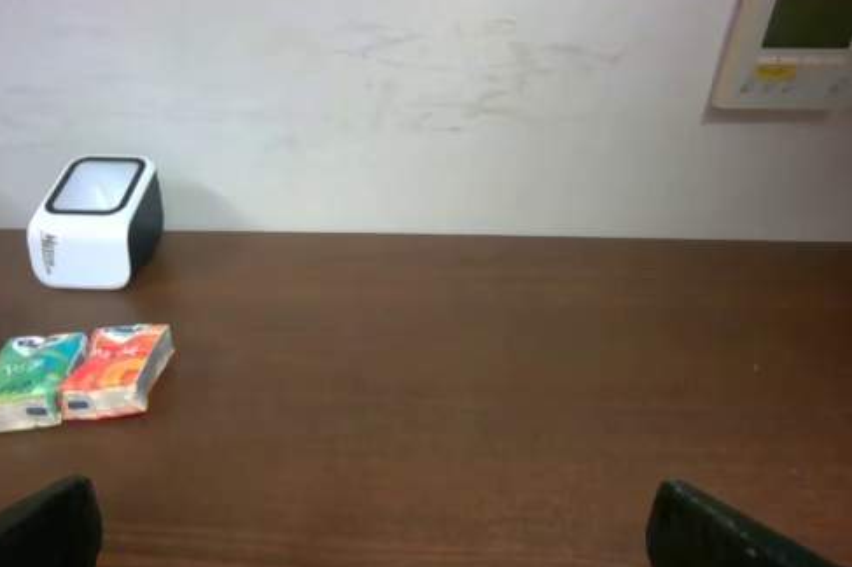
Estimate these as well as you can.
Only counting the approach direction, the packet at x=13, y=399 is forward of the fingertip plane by 8.3 inches.
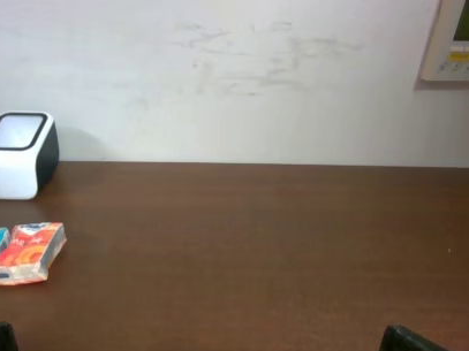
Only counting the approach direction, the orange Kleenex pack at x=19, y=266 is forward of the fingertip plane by 8.7 inches.
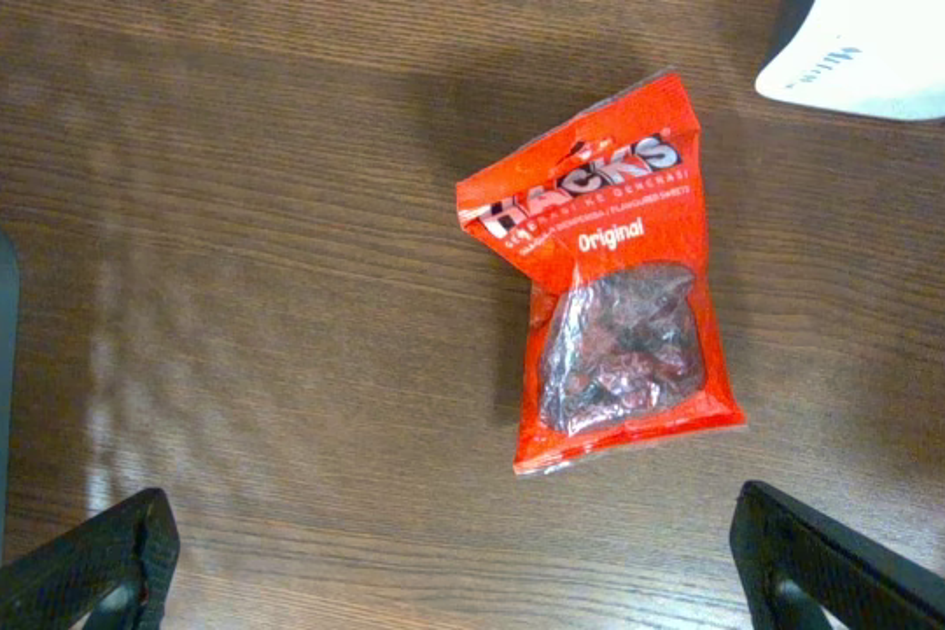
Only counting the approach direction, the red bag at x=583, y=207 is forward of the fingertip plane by 5.7 inches.
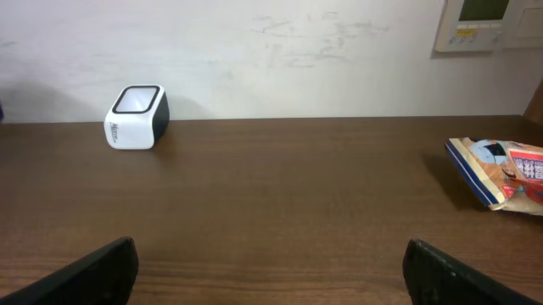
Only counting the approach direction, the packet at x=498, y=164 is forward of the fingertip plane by 9.4 inches.
